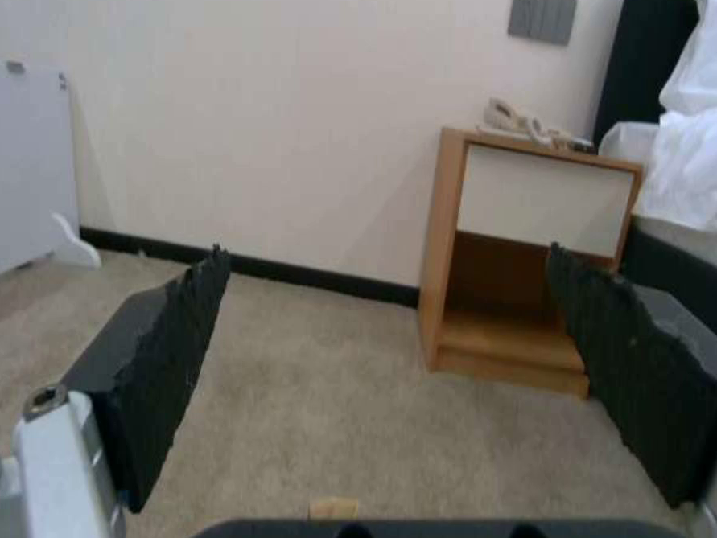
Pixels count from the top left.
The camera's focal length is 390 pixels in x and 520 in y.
What depth would a depth sensor at the camera report for point <400, 269> in cm? Use a full sentence. Answer: The distance between the lens and point <400, 269> is 125.3 cm.
Which of point <629, 478> and point <85, 321> is the camera farther from? Use a full sentence. Answer: Of point <629, 478> and point <85, 321>, the one sitting further away is point <85, 321>.
How far back from the lens is point <14, 371> in cm? Use a full sentence. Answer: The picture puts point <14, 371> at a depth of 75.1 cm.
